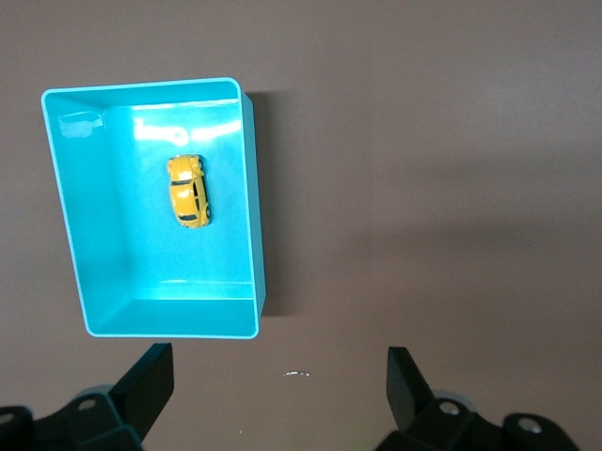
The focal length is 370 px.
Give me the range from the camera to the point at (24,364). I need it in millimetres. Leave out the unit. 630
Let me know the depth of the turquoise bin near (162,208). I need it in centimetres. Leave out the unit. 55
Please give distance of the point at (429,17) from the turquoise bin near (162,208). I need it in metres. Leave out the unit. 0.45
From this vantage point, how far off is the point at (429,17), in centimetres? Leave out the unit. 46
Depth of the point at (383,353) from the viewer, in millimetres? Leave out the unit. 569
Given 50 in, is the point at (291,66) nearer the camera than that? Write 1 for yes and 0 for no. 1
